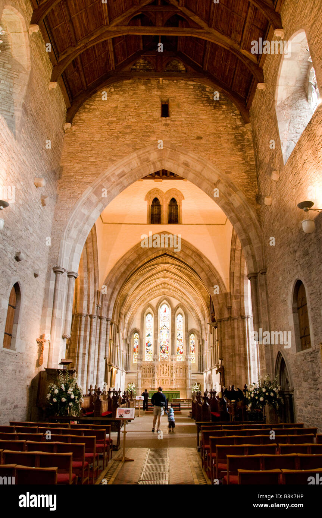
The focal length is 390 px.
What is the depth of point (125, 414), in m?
7.648
